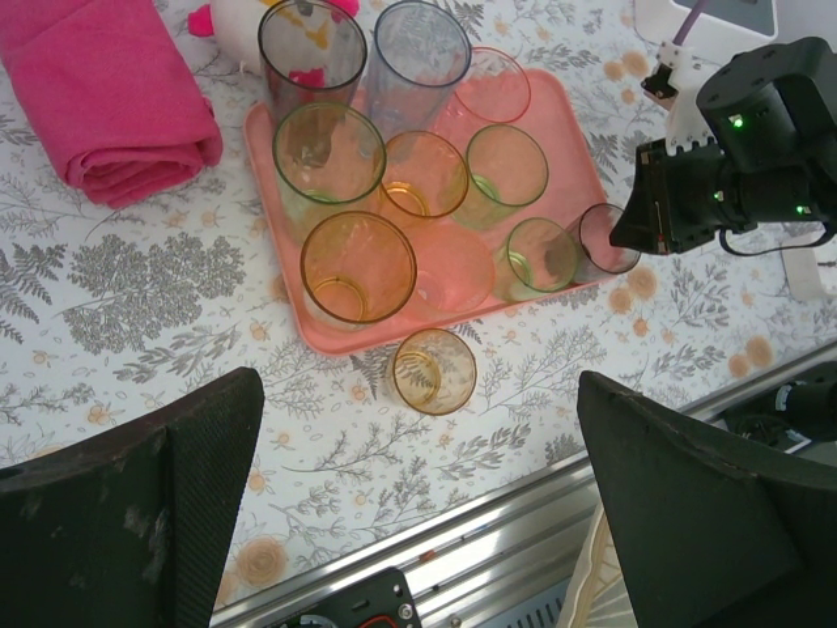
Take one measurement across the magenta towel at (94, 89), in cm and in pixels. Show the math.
Actual span ≈ 13.5 cm
Edges: (31, 121), (176, 48)
Span in pixels = sqrt((176 - 31)^2 + (121 - 48)^2) = 162 px
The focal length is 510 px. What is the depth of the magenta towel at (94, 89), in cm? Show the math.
Distance from the camera = focal length * actual span / span in pixels = 510 * 13.5 / 162 = 42.5 cm
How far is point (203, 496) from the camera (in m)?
0.11
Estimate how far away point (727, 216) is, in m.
0.40
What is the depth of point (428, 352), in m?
0.51
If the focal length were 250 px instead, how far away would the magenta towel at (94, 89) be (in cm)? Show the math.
Distance from the camera = focal length * actual span / span in pixels = 250 * 13.5 / 162 = 20.8 cm
